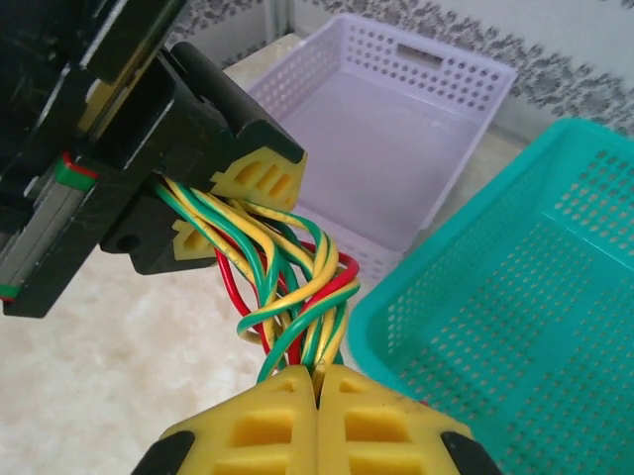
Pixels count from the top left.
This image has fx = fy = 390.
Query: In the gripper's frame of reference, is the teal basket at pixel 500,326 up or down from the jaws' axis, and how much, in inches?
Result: down by 6.4
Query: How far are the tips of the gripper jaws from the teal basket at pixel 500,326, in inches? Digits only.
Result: 13.1
